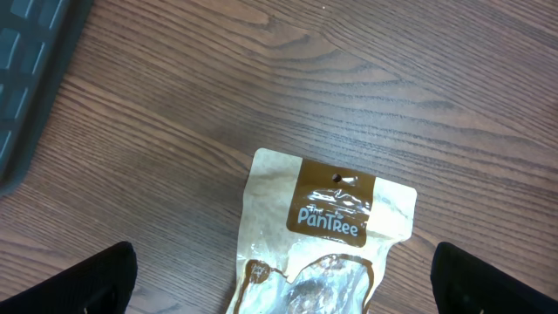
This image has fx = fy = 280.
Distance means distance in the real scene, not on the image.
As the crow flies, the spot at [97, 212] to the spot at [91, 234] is 23 millimeters.
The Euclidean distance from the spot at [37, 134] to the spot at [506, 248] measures 455 millimeters.
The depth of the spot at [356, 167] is 265 millimeters.
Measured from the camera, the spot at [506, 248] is 271 millimeters away.
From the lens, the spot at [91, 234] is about 271 millimeters away.
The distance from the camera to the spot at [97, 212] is 269 millimeters.
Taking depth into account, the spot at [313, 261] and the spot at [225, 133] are 138 millimeters apart.
